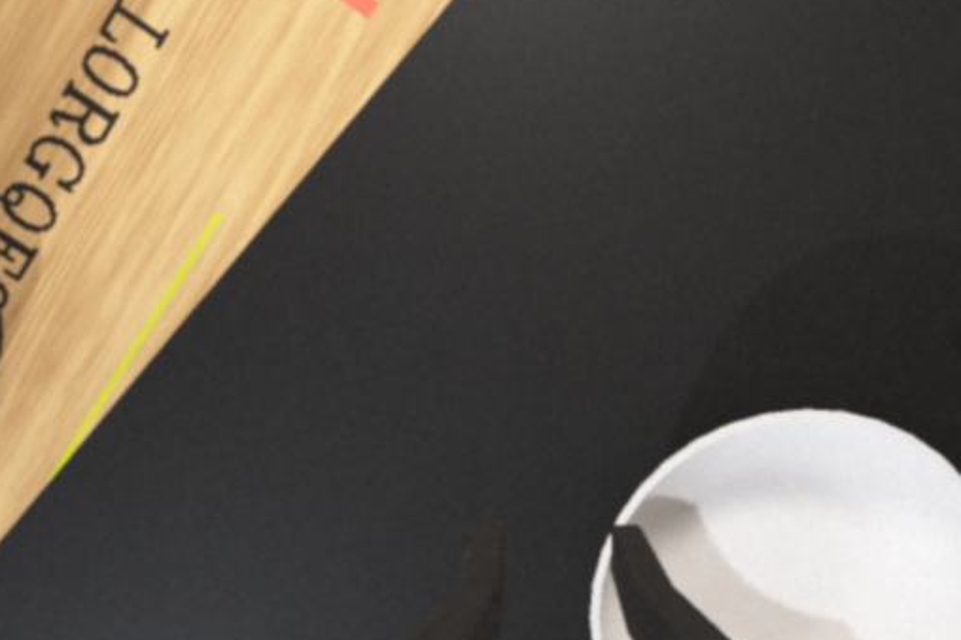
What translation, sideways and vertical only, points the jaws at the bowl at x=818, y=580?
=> 11.4 centimetres right, then 7.2 centimetres down
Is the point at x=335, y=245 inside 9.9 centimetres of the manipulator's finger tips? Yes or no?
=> No
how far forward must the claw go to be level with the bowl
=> 11.4 centimetres
